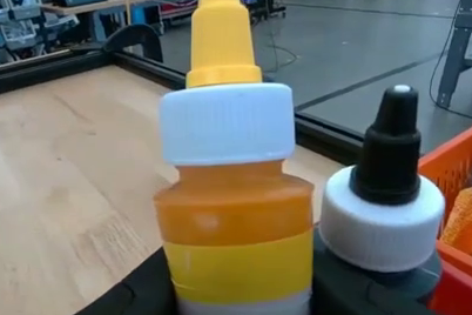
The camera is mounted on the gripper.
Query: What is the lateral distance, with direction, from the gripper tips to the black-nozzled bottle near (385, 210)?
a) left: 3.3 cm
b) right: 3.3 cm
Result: b) right: 3.3 cm
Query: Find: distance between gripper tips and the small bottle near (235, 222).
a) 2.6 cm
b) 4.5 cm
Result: b) 4.5 cm
